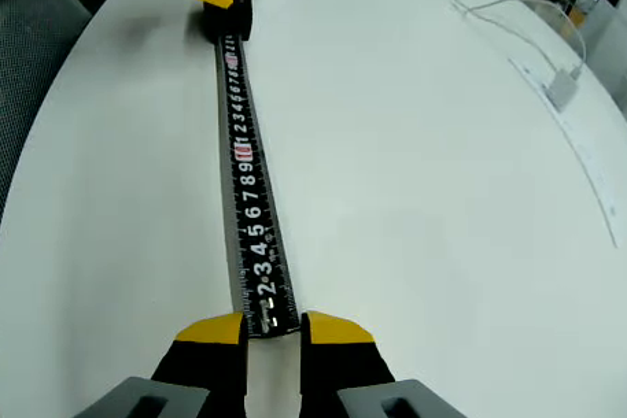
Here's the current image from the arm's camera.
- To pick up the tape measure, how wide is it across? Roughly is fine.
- 1 inch
